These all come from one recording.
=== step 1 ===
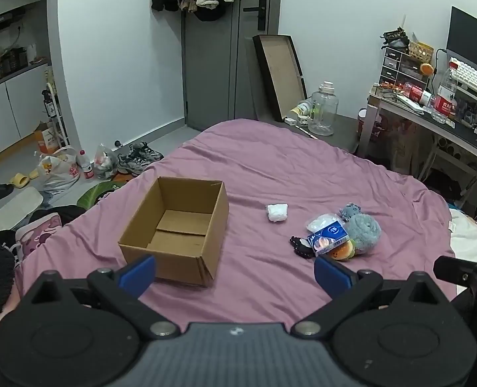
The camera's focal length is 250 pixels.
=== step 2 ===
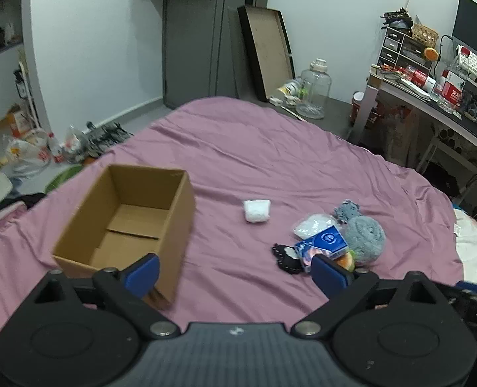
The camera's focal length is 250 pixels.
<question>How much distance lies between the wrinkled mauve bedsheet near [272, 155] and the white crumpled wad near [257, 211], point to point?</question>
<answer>8.8 in</answer>
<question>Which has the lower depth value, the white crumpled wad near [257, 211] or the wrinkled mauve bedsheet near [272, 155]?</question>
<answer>the white crumpled wad</answer>
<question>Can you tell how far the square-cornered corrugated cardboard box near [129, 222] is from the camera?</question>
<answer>16.1 in</answer>
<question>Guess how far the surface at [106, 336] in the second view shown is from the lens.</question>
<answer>2.0 in</answer>
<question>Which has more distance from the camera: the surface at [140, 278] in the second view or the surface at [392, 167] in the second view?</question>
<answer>the surface at [392, 167] in the second view</answer>
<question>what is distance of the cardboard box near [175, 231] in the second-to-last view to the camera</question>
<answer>20.2 in</answer>
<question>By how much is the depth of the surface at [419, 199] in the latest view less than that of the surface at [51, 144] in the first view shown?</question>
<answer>37.1 in</answer>
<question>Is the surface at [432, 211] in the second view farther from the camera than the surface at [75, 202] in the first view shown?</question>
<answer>no</answer>
